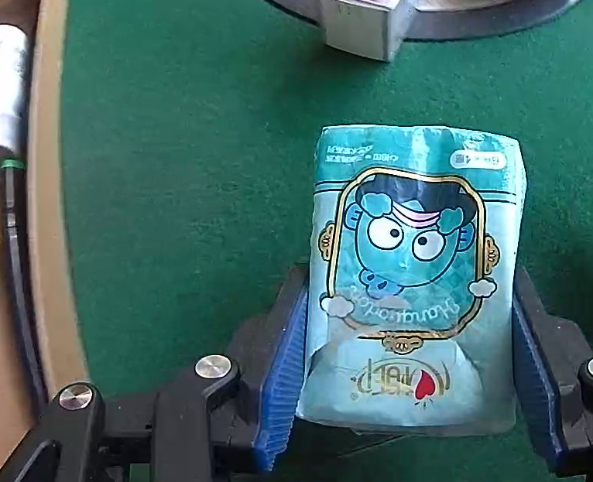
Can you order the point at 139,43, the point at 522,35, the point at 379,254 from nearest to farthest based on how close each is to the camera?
the point at 379,254 → the point at 522,35 → the point at 139,43

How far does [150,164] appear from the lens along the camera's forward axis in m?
0.20

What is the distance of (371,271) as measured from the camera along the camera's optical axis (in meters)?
0.11

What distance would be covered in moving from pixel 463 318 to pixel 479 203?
28 millimetres

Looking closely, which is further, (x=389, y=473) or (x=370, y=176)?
(x=389, y=473)

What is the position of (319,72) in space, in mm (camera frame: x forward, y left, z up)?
(201, -9, 74)

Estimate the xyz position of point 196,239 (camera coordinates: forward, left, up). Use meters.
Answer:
(0.183, 0.039, 0.000)

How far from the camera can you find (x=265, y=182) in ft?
0.61

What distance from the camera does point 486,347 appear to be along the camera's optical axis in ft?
0.32

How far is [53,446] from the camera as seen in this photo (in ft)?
0.23

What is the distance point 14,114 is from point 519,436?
24.7cm

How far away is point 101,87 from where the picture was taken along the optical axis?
222 millimetres

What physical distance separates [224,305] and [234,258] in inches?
0.70

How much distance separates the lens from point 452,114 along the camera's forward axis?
0.18m

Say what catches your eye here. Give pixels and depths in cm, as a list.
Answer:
- green tabletop [165, 63]: 21.9 cm
- teal tissue pack [416, 272]: 10.6 cm
- open cardboard box [53, 32]: 21.6 cm

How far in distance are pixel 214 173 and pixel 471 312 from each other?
12.4 centimetres

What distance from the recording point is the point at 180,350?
0.17m

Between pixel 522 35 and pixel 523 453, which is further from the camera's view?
pixel 522 35
